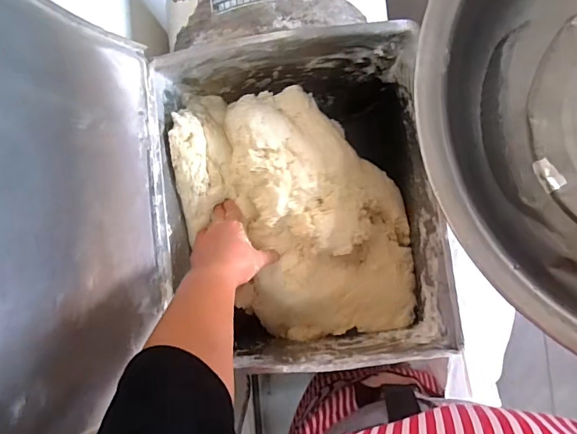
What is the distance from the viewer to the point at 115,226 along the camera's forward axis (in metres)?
0.483

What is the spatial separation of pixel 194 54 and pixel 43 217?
0.271 meters

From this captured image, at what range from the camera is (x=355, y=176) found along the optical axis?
597 mm

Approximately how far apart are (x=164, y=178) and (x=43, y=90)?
0.173 meters

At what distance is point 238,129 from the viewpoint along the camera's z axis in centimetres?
57.4

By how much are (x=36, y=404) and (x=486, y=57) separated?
0.473 meters

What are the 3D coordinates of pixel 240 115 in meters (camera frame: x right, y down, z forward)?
(-0.062, -0.131, 0.577)

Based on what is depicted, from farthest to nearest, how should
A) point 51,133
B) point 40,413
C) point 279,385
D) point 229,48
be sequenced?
point 279,385 → point 229,48 → point 51,133 → point 40,413

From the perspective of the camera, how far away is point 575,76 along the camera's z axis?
1.279 feet

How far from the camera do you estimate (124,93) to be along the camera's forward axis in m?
0.515

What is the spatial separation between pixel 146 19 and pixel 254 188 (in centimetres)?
38.1

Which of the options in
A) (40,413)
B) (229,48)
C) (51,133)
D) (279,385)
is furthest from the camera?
(279,385)

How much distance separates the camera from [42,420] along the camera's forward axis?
374 mm

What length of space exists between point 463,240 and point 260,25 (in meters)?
0.439

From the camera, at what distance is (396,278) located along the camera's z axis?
61.8 cm

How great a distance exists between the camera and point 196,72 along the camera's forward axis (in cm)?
60.4

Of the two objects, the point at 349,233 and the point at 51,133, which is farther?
the point at 349,233

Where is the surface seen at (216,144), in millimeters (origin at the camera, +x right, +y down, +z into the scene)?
(-94, -94, 586)

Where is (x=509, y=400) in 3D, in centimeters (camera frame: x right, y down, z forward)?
(31.3, 25.9, 63.6)

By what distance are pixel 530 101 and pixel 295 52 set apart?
27.6 cm

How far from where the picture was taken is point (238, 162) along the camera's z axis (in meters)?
0.571

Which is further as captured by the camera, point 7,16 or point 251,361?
point 251,361

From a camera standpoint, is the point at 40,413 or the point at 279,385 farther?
the point at 279,385
